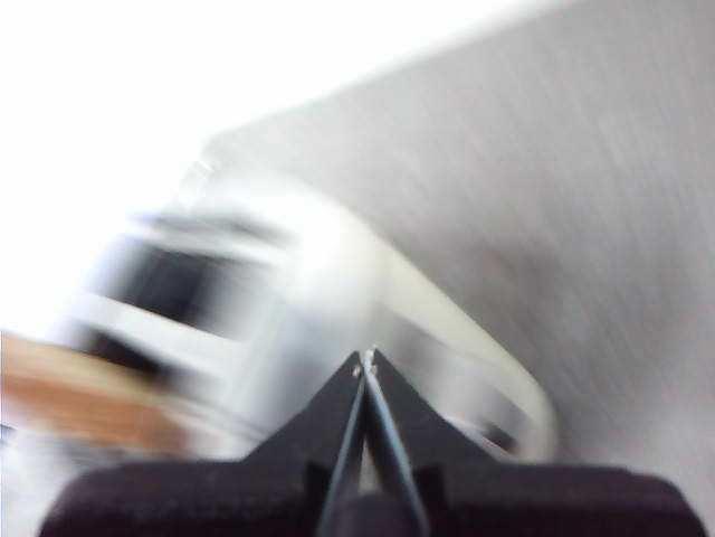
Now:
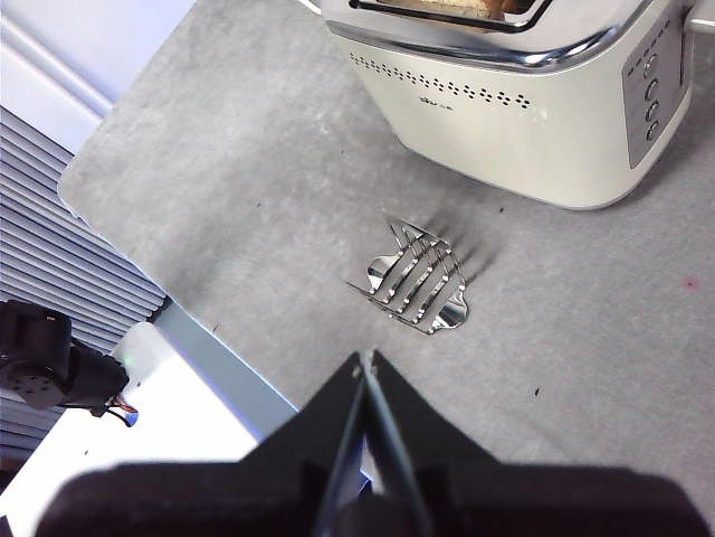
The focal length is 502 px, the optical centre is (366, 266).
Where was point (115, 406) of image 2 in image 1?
out of view
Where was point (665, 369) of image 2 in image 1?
out of view
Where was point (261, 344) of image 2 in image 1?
out of view
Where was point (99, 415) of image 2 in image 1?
out of view
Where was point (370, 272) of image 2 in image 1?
out of view
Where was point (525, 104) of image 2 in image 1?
out of view
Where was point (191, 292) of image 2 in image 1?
out of view
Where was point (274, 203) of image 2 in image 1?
out of view
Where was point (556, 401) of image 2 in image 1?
out of view
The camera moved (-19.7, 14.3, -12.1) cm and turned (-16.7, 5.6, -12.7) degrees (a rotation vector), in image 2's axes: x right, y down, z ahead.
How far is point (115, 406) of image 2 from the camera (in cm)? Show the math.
Match in image 1: out of view, so can't triangulate
Depth by eye ≈ 57.8 cm
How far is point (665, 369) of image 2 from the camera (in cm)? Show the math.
Match in image 1: out of view, so can't triangulate
Depth by eye ≈ 34.4 cm
